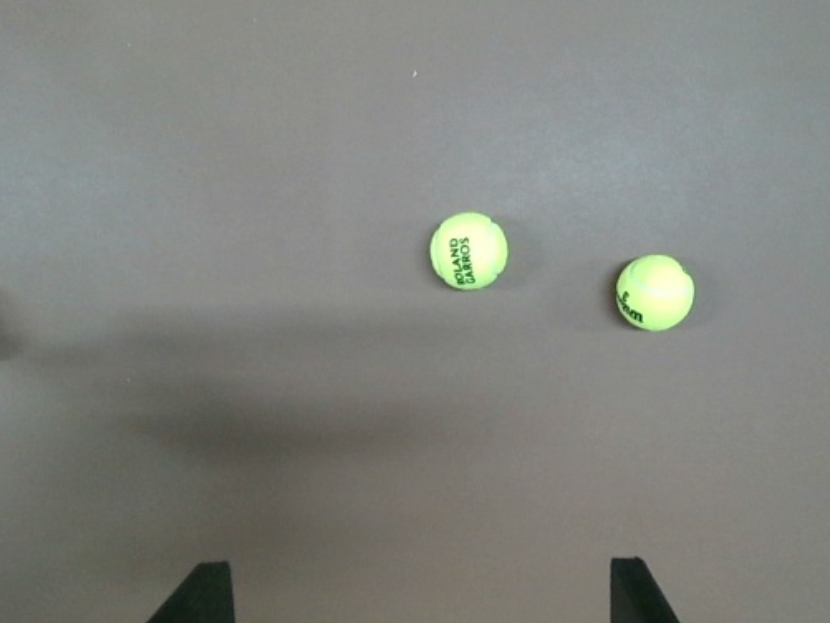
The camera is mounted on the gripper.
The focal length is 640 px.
> One of the balls — how wide is it in reality?
A. 18mm B. 28mm C. 44mm D. 68mm
D
